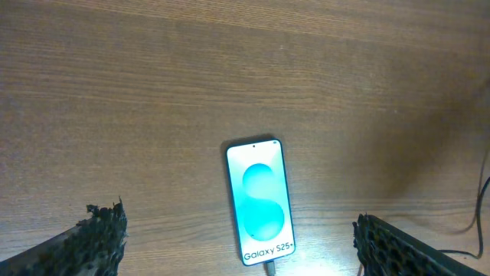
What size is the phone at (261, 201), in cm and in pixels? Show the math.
True span: about 15.6 cm
Edges: (252, 143), (270, 259)
Span in pixels = sqrt((270 - 252)^2 + (259 - 143)^2) = 117 px
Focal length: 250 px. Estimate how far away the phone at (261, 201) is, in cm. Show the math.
Depth = focal length * true span / span in pixels = 250 * 15.6 / 117 = 33.3 cm
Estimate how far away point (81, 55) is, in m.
0.278
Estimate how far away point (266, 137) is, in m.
0.333
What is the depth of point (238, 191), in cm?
31.6
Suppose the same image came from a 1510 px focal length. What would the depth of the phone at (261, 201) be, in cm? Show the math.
Depth = focal length * true span / span in pixels = 1510 * 15.6 / 117 = 201.3 cm
